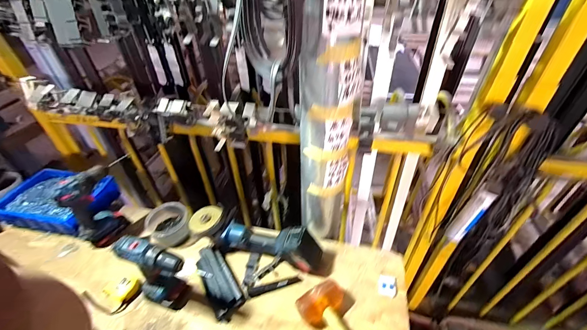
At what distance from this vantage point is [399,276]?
0.723 meters

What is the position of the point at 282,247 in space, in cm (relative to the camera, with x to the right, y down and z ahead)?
(-2.8, 21.6, 71.3)

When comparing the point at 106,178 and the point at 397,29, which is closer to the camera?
the point at 397,29

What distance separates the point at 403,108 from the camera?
684 millimetres

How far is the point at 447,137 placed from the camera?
84.7 cm

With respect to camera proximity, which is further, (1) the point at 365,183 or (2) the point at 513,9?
(1) the point at 365,183

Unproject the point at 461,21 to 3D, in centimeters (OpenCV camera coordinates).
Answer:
(34.5, -29.6, 56.3)

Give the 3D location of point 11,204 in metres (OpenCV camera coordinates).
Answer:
(-1.000, 0.139, 0.969)

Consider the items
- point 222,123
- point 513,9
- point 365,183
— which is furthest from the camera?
point 365,183

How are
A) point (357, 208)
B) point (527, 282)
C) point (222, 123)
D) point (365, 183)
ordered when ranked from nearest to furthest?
1. point (222, 123)
2. point (365, 183)
3. point (357, 208)
4. point (527, 282)

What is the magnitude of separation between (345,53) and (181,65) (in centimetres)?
69.4

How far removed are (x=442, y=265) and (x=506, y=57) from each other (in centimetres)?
84.6

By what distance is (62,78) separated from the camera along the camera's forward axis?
1064mm

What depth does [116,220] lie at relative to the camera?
0.897 meters

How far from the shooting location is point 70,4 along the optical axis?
2.319 ft

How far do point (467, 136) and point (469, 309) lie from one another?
1254mm

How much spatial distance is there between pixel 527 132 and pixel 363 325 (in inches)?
24.46

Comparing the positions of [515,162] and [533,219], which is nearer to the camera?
[515,162]

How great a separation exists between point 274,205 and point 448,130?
2.259 ft

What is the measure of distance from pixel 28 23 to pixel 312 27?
2.857ft

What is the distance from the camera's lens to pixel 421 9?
1.829 ft

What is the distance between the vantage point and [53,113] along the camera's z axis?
1.054 metres

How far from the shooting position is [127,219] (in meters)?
0.919
